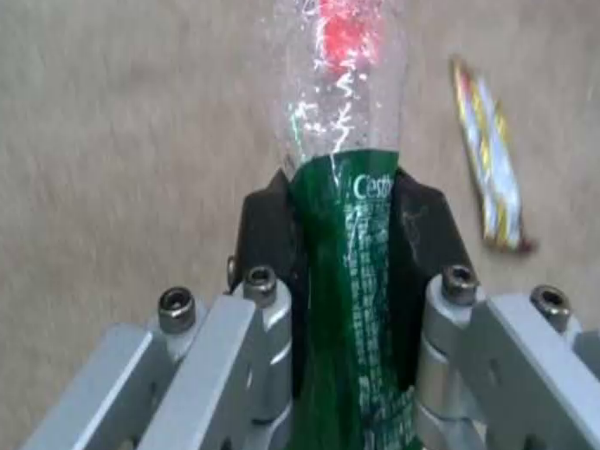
Prompt: how much deeper in the frame is the dark silvery bar wrapper seen at (491, 165) than pixel (321, 44)
(Unit: cm)
Response: Close to 39.6 centimeters.

Prompt: Give me the range from the camera to pixel (430, 78). (Unit: cm)
Response: I'd say 52.5 centimeters.

Prompt: does pixel (55, 178) exceed 10 centimeters in distance from the camera
Write 1 for yes and 0 for no.
Response: 1

Prompt: Give the depth of pixel (284, 388) relative to the camera. (Unit: cm)
Response: 8.8 centimeters or so.

Prompt: Pixel (213, 270) farther than pixel (312, 69) by, in cm?
Response: Looks like 20.2 centimeters.

Prompt: Say the depth of pixel (486, 265). (Unit: cm)
Response: I'd estimate 45.5 centimeters.

Prompt: What's the length of the vector from the dark silvery bar wrapper seen at (491, 165) to pixel (55, 178), in cm?
Response: Around 45.7 centimeters, point to point.

